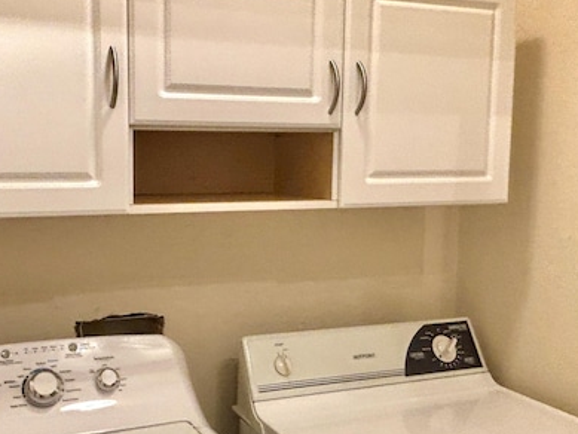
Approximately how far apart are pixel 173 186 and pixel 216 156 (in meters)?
0.14

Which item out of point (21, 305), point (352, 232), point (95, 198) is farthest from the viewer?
point (352, 232)

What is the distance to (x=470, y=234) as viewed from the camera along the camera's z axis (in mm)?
2127

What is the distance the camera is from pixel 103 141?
1.30 m

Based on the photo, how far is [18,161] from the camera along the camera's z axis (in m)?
1.24

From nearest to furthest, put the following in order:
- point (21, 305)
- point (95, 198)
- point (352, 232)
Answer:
point (95, 198)
point (21, 305)
point (352, 232)

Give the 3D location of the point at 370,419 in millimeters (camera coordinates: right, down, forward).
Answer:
(194, 487, 1643)

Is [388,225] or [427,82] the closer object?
[427,82]

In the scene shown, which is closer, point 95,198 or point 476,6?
point 95,198

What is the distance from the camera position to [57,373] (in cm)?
140

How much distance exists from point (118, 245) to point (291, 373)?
0.54 m

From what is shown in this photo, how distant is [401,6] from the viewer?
1.59 meters

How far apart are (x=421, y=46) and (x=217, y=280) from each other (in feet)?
2.54

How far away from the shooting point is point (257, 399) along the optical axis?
64.8 inches

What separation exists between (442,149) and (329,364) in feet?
2.00

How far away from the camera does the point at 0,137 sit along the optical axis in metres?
1.22

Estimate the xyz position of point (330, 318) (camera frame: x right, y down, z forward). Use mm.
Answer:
(118, 295, 1973)

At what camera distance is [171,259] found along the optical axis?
68.4 inches

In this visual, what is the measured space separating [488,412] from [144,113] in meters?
1.13

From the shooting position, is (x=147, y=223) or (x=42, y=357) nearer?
(x=42, y=357)

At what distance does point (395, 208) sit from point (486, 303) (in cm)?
39

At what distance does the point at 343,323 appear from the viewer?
1.99 m

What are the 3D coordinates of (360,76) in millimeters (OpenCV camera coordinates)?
(157, -315, 1548)
